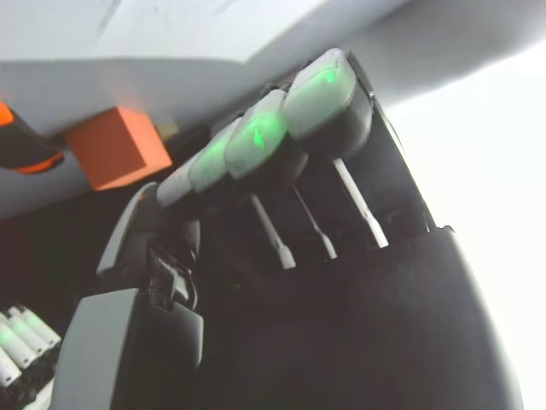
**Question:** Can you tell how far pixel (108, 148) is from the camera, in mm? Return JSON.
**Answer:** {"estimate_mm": 260}

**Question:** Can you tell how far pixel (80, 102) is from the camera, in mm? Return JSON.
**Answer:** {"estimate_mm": 206}

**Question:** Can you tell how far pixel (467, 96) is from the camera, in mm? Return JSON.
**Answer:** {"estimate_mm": 324}

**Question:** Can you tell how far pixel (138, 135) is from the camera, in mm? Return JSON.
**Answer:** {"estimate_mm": 271}

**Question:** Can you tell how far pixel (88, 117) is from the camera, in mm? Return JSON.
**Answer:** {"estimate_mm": 244}

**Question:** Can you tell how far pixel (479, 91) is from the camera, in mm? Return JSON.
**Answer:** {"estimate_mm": 316}

